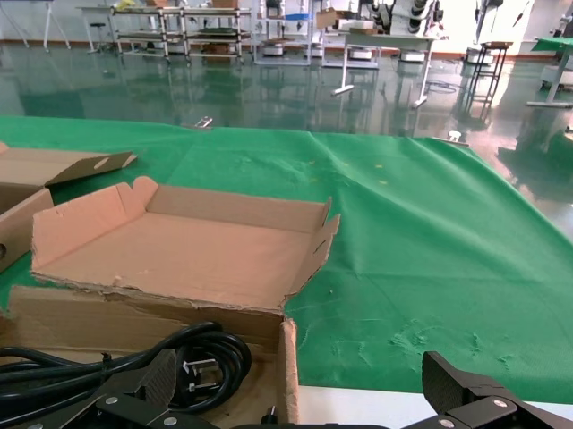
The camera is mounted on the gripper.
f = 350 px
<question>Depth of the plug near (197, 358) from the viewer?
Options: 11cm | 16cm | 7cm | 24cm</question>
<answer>24cm</answer>
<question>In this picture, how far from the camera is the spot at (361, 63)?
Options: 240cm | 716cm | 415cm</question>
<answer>415cm</answer>
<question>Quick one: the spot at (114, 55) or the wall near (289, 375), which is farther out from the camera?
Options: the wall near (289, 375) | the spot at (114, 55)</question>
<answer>the spot at (114, 55)</answer>
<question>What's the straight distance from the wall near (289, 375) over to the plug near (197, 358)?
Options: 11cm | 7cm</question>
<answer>7cm</answer>
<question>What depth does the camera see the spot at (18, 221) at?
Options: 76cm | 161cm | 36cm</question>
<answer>36cm</answer>
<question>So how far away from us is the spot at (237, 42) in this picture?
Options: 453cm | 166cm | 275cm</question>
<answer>453cm</answer>
